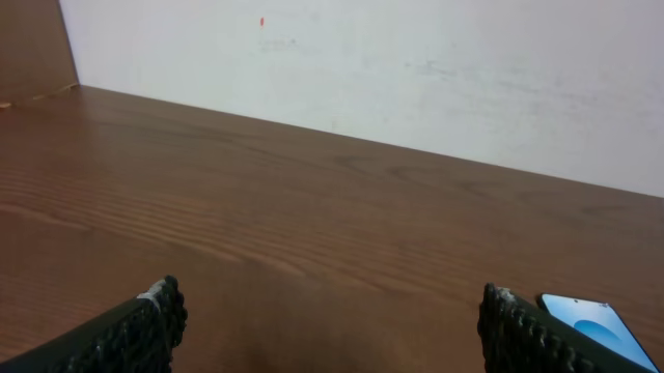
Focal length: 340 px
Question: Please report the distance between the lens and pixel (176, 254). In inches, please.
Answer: 12.5

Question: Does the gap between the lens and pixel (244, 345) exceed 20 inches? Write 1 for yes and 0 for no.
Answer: 0

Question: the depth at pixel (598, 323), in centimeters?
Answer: 31.0

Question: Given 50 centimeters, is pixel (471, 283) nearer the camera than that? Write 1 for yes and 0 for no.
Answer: 1

